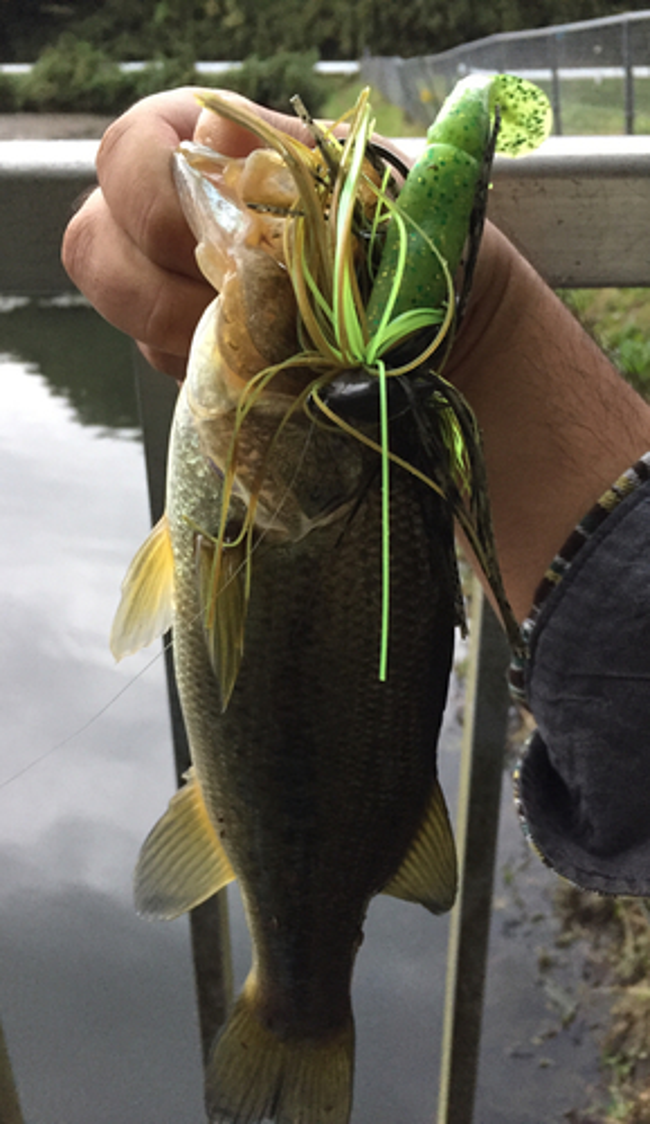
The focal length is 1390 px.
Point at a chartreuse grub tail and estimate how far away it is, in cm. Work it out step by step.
Pixel: (453, 187)
Edges: (372, 333), (513, 77)
Size in pixels = √((513 − 372)² + (333 − 77)²) = 292 px
Actual size ≈ 7.1 cm
Depth = focal length × actual size / size in pixels = 1390 × 7.1 / 292 = 33.8 cm
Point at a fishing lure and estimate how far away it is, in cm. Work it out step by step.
Pixel: (385, 291)
Edges: (367, 93), (385, 673)
Size in pixels = √((385 − 367)² + (673 − 93)²) = 580 px
Actual size ≈ 14.4 cm
Depth = focal length × actual size / size in pixels = 1390 × 14.4 / 580 = 34.5 cm
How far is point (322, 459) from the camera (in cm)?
37.6
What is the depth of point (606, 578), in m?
0.44
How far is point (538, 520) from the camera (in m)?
0.47
